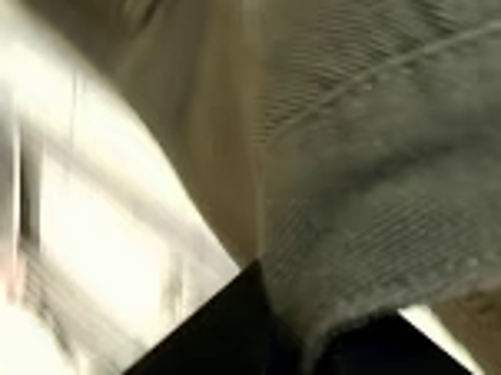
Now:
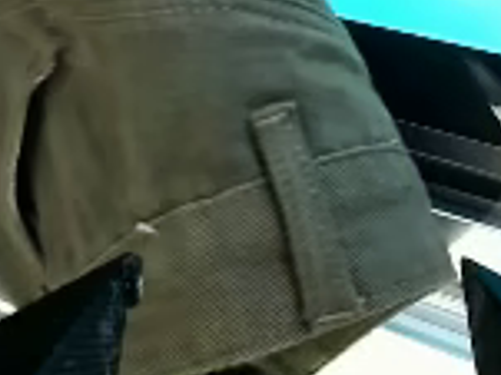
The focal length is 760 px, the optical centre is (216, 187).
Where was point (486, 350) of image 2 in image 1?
on the gripper
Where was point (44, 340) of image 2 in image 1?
on the gripper
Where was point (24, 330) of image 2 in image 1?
on the gripper
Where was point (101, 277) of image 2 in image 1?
on the gripper
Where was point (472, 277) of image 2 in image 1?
on the gripper
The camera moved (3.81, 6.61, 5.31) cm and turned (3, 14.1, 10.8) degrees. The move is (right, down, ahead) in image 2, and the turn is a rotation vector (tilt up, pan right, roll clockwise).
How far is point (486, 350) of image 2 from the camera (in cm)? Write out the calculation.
Match in image 1: it moves with the camera, so can't triangulate
Estimated depth ~ 14.9 cm
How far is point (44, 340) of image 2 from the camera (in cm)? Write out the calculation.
Match in image 1: it moves with the camera, so can't triangulate
Estimated depth ~ 12.3 cm
